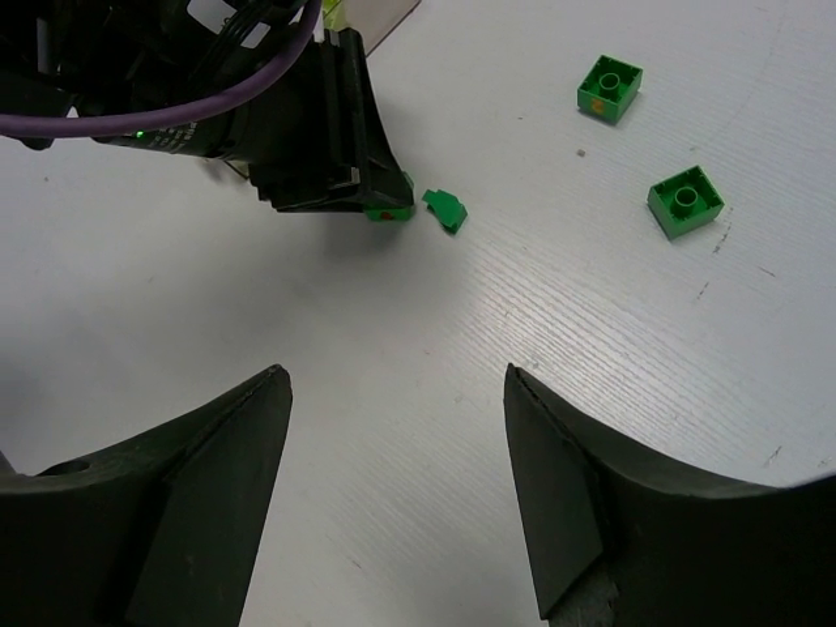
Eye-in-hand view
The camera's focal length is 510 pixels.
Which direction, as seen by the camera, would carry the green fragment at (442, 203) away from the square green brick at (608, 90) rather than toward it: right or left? left
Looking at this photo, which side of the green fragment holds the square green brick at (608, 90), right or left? right
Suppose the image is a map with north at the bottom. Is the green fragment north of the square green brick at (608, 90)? yes
